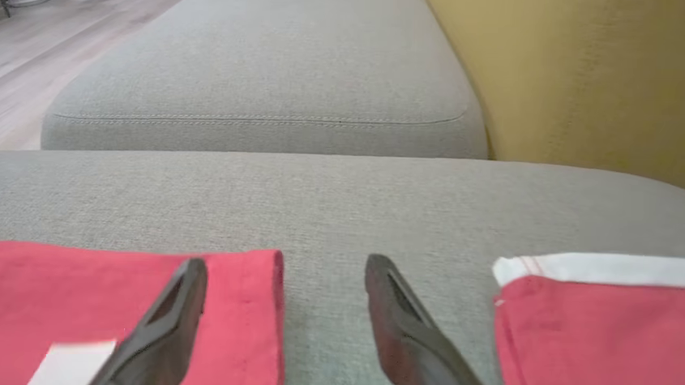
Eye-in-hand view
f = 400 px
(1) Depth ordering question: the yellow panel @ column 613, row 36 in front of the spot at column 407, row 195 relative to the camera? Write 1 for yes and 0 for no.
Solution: 0
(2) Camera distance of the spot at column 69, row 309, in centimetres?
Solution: It's roughly 13.7 cm from the lens.
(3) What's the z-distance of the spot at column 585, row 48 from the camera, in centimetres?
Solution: 38.2 cm or so.
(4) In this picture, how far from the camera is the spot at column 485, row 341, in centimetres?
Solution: The spot at column 485, row 341 sits about 16.9 cm away.
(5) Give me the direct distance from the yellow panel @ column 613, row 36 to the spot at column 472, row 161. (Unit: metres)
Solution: Approximately 0.159 m.
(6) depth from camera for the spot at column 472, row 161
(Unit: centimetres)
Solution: The camera is 33.1 cm from the spot at column 472, row 161.
